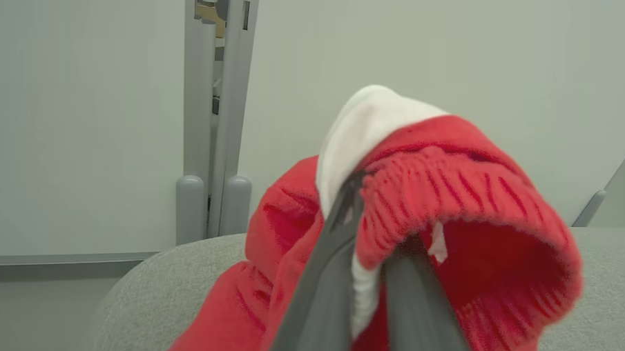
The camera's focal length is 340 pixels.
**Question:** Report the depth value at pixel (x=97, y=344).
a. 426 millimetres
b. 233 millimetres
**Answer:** b.

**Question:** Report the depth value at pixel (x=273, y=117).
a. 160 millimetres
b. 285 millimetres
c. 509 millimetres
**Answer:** c.

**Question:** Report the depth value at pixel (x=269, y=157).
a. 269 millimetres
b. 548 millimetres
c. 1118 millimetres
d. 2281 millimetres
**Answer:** b.

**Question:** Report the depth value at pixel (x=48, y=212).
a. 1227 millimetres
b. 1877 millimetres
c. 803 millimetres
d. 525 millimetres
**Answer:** d.

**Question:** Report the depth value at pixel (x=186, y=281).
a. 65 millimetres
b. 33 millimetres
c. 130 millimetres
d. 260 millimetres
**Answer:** d.

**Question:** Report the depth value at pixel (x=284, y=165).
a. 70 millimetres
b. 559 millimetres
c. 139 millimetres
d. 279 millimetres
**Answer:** b.

